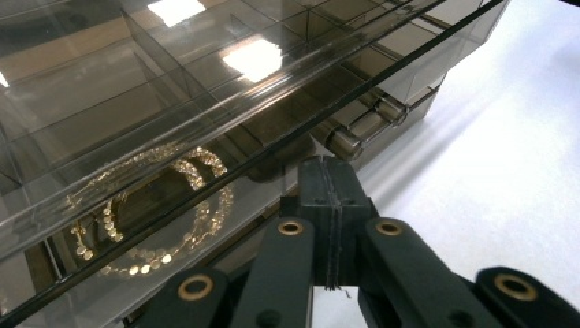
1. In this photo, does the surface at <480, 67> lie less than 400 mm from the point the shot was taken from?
Yes
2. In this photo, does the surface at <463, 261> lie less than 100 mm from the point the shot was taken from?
No
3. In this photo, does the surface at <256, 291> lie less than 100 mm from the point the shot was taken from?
Yes
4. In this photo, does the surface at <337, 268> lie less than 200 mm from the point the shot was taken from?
Yes
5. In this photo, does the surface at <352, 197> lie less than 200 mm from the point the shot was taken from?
Yes
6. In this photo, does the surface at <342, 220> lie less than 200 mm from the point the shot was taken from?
Yes
